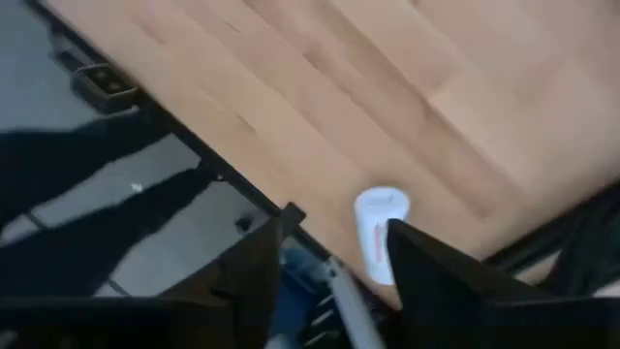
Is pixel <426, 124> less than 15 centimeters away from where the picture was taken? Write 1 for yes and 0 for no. 0
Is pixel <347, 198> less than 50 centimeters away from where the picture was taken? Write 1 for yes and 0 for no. 1
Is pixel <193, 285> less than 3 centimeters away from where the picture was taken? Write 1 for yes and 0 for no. 0
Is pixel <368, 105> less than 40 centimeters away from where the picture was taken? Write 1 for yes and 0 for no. 1
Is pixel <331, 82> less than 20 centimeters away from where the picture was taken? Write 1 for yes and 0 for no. 0
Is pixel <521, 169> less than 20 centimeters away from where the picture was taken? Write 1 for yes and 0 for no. 0
